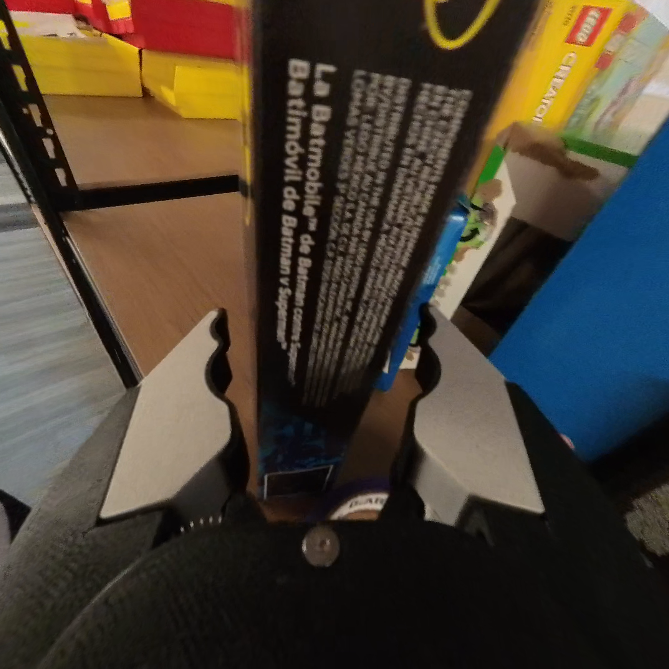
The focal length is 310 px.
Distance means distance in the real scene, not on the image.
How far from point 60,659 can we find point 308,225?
0.254 ft

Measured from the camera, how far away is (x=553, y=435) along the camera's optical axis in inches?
2.94

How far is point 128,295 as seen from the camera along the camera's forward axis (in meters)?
0.290

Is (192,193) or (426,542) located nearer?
(426,542)

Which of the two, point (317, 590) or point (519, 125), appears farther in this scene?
point (519, 125)

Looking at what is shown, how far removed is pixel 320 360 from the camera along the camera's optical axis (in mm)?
100

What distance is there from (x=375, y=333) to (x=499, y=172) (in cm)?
14.3

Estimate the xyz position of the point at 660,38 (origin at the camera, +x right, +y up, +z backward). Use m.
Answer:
(0.290, 0.264, -0.280)

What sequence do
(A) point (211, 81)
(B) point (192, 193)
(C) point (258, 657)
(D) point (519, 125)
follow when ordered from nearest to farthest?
1. (C) point (258, 657)
2. (D) point (519, 125)
3. (B) point (192, 193)
4. (A) point (211, 81)

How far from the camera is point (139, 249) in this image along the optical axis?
34.2 centimetres

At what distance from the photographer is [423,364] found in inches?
4.09

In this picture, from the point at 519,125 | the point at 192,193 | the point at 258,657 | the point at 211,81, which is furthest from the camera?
the point at 211,81

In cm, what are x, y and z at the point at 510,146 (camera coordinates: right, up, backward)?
(12.9, 13.9, -22.9)

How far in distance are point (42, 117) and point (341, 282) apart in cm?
43.0

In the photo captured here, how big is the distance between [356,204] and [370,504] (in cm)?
16.9

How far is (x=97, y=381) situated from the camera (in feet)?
4.827

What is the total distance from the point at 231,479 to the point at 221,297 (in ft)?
0.873

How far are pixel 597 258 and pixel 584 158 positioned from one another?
0.348 ft

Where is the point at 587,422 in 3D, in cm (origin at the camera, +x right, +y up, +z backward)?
(13.4, -4.6, -16.9)

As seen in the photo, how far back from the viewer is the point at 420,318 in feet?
0.413

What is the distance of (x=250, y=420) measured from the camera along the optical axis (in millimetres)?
226

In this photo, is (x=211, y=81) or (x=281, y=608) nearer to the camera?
(x=281, y=608)

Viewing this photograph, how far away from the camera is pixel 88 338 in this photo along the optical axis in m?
1.629
